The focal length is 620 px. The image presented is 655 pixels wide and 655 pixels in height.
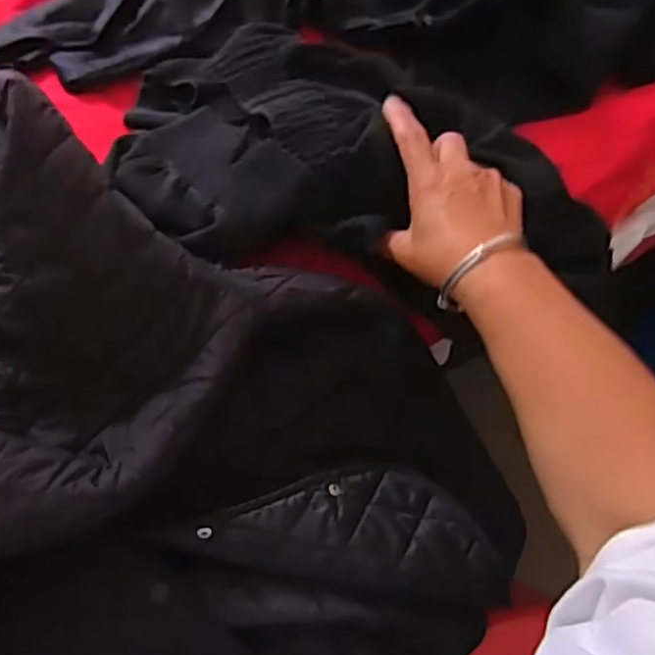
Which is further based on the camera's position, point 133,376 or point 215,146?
point 215,146

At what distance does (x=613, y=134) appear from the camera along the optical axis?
624 millimetres

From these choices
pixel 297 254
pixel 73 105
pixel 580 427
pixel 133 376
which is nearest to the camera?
pixel 580 427

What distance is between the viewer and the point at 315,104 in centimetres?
51.9

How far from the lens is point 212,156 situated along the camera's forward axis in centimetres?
51.1

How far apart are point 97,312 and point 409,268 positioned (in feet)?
0.737

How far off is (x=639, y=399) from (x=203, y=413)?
0.850ft

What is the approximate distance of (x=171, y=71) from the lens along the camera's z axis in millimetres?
585

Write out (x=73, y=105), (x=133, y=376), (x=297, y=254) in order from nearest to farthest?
1. (x=133, y=376)
2. (x=297, y=254)
3. (x=73, y=105)

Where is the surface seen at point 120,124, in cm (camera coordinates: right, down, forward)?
(-18.4, -16.8, 56.8)

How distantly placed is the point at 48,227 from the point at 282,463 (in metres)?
0.234

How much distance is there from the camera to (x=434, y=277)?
1.573 feet

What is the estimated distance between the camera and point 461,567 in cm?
46.3

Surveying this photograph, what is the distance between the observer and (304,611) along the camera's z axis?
1.411 ft

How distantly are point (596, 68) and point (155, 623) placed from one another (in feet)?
1.879

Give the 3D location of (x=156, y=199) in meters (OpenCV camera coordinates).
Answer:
(-0.132, -0.090, 0.484)

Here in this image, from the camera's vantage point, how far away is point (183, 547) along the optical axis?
0.416 m

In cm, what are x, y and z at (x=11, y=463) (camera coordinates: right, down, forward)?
(-20.0, 8.3, 35.6)

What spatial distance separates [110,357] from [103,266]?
61 millimetres

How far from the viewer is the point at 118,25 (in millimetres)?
604

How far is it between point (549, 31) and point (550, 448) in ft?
1.206

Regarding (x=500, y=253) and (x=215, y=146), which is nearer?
(x=500, y=253)

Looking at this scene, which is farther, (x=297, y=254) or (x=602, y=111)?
(x=602, y=111)
